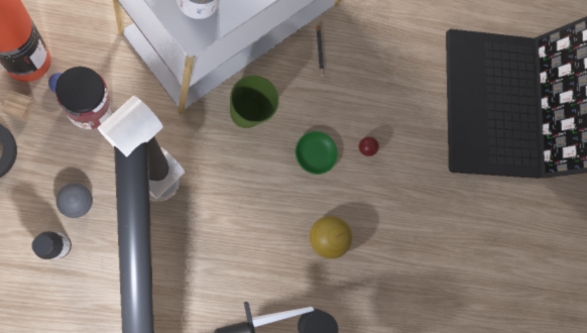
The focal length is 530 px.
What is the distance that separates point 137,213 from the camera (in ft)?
2.332

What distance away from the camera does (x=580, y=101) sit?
3.630 ft

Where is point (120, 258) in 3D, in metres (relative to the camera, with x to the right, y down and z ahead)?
(-0.241, 0.129, 0.725)

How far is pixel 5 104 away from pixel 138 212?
1.276ft

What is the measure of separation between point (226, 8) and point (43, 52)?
1.244 feet

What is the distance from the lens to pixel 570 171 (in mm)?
1112

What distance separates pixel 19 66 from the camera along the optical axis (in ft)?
2.848

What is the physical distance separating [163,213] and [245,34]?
35.7 centimetres

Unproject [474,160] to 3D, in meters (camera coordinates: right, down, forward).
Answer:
(0.368, -0.011, 1.136)

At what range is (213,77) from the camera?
1028 millimetres

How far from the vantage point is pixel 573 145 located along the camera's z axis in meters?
1.111

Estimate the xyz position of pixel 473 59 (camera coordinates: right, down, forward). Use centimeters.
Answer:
(37.8, -22.8, 117.2)

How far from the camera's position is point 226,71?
1.036 meters

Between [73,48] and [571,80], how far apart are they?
3.231 ft

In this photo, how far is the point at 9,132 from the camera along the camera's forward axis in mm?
908

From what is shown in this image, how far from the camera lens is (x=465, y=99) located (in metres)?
1.152
